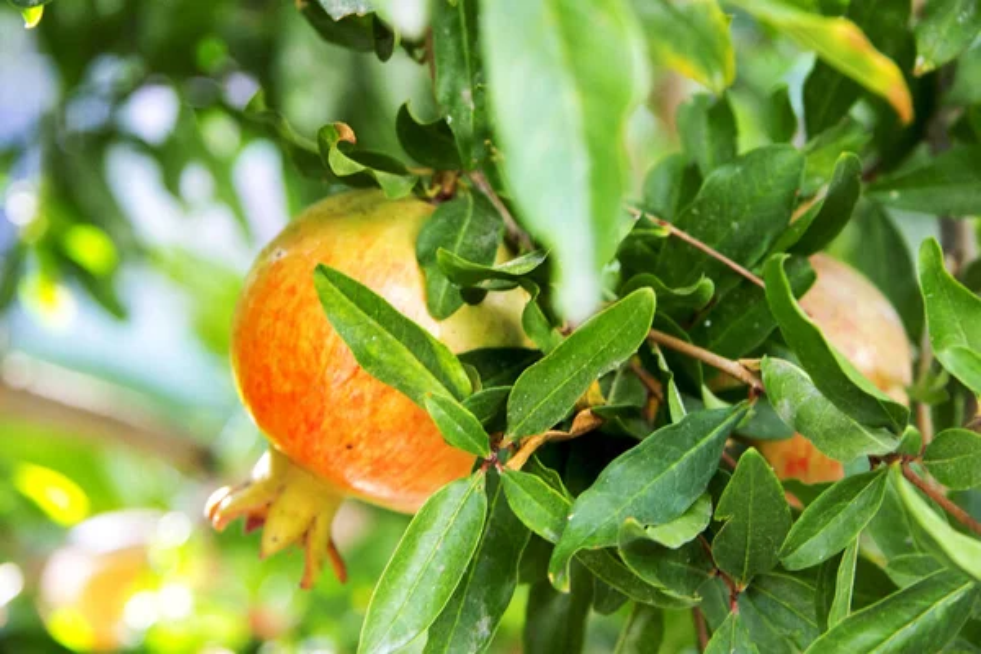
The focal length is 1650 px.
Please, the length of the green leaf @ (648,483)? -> It's 58 mm long.
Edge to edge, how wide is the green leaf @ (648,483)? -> Around 19 mm, I'd say.
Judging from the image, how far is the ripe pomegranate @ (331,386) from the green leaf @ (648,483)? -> The distance is about 91 mm.
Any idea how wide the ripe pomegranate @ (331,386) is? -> Around 76 mm, I'd say.
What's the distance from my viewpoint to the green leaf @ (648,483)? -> About 383 mm.
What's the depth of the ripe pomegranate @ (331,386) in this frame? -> 426 mm from the camera.
